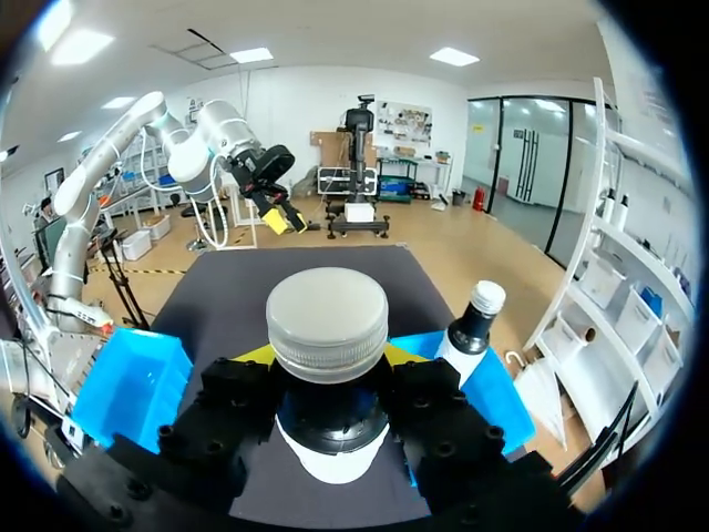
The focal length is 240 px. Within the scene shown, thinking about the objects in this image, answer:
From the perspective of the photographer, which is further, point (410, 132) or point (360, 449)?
point (410, 132)

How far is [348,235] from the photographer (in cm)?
266.8

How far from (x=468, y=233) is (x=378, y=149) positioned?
2.32 metres

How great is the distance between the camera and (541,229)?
8.315ft

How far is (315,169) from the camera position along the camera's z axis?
160.45 inches

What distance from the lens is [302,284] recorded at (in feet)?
0.30

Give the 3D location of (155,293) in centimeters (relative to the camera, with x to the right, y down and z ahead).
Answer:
(-164.8, 30.2, 158.9)

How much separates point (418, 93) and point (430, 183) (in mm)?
1887

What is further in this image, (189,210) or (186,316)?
(189,210)

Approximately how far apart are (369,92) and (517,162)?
2.87 metres

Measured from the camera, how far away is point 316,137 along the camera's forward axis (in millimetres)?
3667

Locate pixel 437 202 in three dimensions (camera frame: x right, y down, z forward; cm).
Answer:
(175.9, -104.5, 396.8)

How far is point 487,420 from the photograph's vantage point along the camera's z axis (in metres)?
0.25

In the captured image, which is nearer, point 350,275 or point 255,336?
point 350,275

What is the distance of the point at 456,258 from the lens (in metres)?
2.31

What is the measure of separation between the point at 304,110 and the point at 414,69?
87.68 inches

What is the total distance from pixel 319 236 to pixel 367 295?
2.56 m

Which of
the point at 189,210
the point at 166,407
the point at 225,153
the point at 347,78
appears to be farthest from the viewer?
the point at 347,78

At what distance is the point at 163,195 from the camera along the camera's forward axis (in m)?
3.56

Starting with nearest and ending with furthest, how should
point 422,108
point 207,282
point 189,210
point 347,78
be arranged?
point 207,282, point 189,210, point 347,78, point 422,108

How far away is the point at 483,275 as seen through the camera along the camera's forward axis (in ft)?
6.69

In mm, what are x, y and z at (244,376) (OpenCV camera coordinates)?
(-36, 44, 74)

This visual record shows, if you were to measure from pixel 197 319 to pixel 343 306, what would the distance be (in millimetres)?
477
